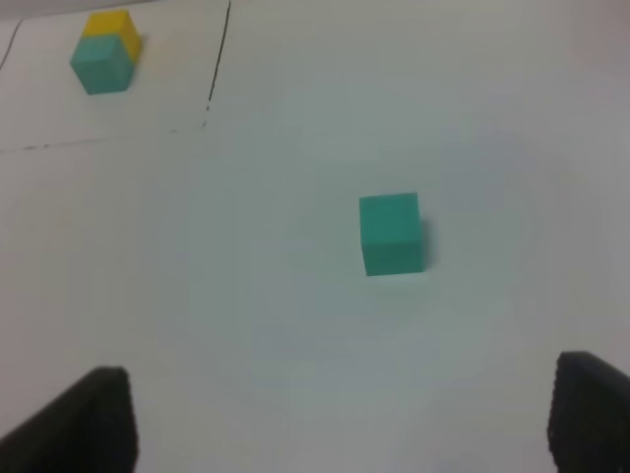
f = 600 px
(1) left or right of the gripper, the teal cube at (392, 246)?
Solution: Right.
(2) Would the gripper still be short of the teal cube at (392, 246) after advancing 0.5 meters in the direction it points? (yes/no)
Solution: No.
